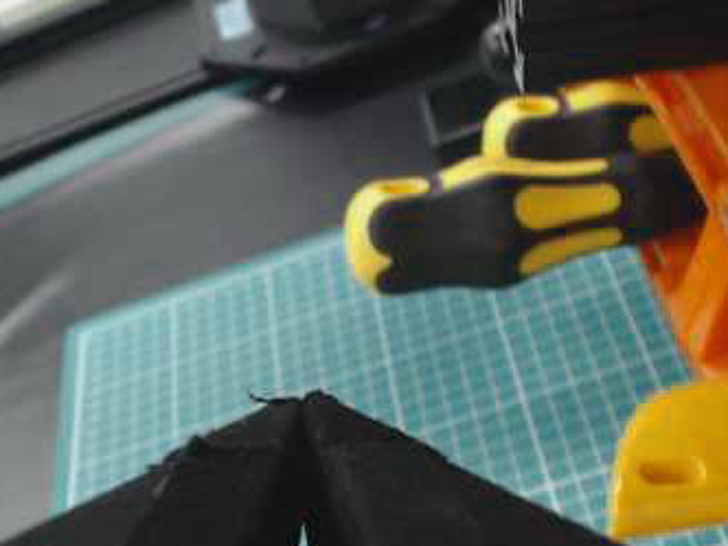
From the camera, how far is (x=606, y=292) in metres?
0.583

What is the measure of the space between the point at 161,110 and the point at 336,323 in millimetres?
252

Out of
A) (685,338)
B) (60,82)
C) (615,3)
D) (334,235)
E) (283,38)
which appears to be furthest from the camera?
(60,82)

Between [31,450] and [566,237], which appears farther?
[31,450]

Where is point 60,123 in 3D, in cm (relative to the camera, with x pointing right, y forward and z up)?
(-17.9, 84.0, 8.8)

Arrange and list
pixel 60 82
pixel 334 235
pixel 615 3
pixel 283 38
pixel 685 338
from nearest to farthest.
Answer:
pixel 615 3, pixel 685 338, pixel 334 235, pixel 283 38, pixel 60 82

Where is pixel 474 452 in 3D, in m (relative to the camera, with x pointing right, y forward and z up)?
(0.042, 0.539, -0.068)

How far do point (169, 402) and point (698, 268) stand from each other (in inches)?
13.69

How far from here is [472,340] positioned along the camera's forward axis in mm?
587

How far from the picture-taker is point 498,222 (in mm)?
333

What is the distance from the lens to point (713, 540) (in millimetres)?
473

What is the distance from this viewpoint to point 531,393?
55.3 cm

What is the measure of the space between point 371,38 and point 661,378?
301mm

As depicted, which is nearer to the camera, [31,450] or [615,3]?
[615,3]

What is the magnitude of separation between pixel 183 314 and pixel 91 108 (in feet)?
0.722

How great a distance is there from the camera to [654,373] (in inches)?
21.26

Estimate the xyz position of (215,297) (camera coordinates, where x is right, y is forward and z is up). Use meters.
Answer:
(-0.070, 0.671, -0.011)

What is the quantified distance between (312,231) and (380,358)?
0.358 ft

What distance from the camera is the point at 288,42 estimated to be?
79.4cm

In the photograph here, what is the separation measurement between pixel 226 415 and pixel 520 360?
0.422 ft

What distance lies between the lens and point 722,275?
0.308 meters

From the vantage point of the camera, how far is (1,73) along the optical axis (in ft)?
3.137

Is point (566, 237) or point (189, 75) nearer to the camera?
point (566, 237)
